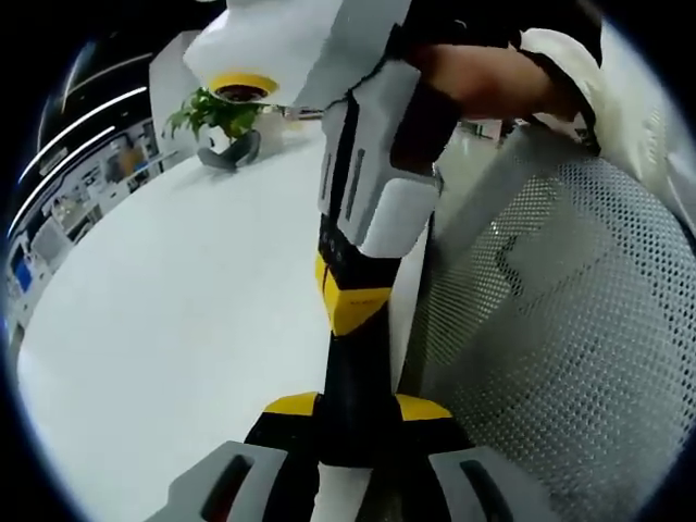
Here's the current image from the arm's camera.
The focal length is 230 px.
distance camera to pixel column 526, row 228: 0.127 m.
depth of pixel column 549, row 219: 0.111 m.
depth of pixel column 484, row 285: 0.148 m.
